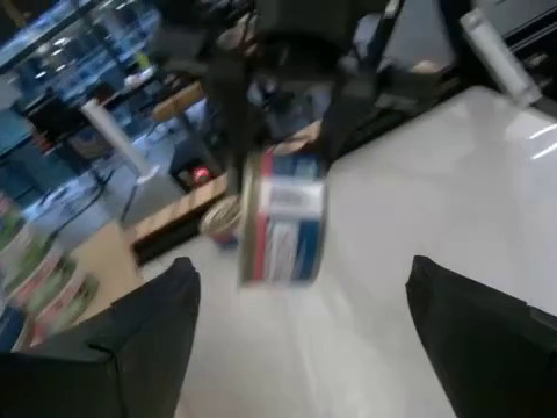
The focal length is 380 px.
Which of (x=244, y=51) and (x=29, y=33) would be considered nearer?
(x=244, y=51)

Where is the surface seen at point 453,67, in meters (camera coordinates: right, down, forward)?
(0.280, -0.226, 0.609)

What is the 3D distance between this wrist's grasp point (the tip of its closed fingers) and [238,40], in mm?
160

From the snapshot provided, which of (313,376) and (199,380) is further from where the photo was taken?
(199,380)

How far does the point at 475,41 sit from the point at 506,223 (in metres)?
0.301

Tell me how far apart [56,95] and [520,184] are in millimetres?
4324

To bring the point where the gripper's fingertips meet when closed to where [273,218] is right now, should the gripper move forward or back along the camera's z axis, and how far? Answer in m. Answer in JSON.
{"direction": "forward", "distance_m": 0.089}

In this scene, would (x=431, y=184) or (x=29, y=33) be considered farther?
(x=29, y=33)

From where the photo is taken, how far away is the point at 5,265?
294 millimetres

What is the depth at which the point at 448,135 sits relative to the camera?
1.732 ft

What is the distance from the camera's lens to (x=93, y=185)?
429.9 centimetres

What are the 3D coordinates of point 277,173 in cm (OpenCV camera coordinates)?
(0.0, -1.9, 20.2)

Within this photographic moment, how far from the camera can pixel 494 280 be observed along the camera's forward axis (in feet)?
1.105

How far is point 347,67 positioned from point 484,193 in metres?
0.272

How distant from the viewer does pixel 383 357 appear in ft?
1.097

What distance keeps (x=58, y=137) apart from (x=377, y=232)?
13.936 feet

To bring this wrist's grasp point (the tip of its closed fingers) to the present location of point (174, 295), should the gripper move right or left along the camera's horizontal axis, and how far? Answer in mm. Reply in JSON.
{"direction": "left", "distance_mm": 30}

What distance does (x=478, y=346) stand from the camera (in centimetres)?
7.5

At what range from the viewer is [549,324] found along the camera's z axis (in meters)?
0.067

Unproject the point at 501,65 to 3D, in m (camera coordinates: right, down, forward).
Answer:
(0.302, -0.194, 0.514)

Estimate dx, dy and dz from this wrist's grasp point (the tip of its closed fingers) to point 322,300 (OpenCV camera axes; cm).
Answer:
(4.1, 8.1, 31.0)

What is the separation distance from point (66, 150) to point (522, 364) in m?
4.800

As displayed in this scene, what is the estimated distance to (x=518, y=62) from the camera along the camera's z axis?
57.3 cm

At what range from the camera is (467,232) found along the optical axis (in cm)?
39.1

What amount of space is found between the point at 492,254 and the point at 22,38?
477.4cm

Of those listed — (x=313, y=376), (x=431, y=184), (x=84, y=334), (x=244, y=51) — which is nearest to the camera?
(x=84, y=334)

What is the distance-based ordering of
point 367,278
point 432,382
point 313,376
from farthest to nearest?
point 367,278
point 313,376
point 432,382
